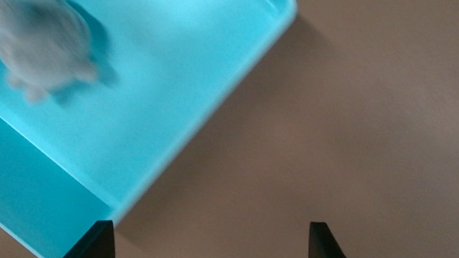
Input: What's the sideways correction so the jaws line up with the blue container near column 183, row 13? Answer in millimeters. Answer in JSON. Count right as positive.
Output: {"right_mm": -38}
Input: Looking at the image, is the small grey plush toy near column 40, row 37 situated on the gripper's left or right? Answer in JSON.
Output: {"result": "left"}
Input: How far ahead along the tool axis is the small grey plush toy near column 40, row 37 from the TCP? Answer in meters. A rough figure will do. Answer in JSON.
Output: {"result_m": 0.13}
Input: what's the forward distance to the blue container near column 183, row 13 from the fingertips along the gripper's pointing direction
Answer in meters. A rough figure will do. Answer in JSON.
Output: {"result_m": 0.17}
